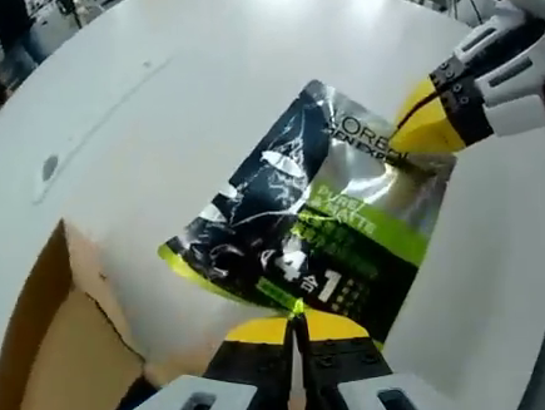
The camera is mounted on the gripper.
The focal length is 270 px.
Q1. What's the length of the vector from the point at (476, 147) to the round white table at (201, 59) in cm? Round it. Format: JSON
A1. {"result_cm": 37}

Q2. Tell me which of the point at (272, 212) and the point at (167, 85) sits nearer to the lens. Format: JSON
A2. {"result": "point at (272, 212)"}

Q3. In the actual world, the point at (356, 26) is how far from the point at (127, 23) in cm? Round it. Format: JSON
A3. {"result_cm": 53}

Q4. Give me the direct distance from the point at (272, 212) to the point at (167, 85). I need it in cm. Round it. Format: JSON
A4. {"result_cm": 27}

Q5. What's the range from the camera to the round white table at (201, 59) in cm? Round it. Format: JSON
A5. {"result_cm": 32}

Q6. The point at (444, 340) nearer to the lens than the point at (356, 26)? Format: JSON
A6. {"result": true}

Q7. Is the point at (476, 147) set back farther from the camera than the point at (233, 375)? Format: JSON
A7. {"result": true}

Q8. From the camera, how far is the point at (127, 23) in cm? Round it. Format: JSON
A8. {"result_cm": 46}

